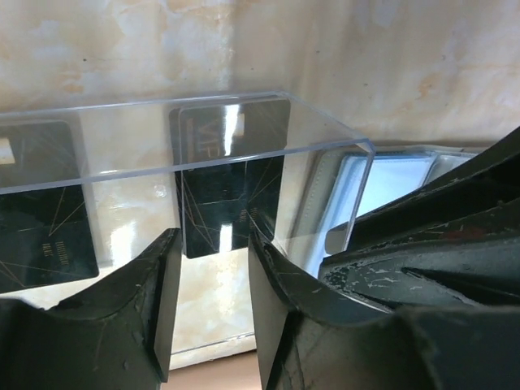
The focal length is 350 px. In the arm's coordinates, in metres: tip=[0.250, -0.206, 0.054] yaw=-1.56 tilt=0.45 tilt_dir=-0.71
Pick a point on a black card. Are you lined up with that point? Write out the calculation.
Black card: at (228, 192)
Spot straight below the gripper: (190, 198)
Error right in the image ≈ 0.021 m
Error up in the image ≈ -0.001 m
Image right, in the arm's axes = (cos(yaw), sin(yaw)) = (cos(-1.56), sin(-1.56)) = (0.011, -1.000)
Image up, in the arm's axes = (-sin(yaw), cos(yaw)) = (1.000, 0.011)
Move = error right * image right + error up * image up = 0.021 * (0.011, -1.000) + (-0.001) * (1.000, 0.011) = (-0.001, -0.021) m
Target = tip + move = (0.250, -0.206) + (-0.001, -0.021) = (0.249, -0.227) m
Distance to move = sqrt((-0.001)^2 + (-0.021)^2) = 0.021 m
Lined up (within 0.02 m)? 0.021 >= 0.02, so no
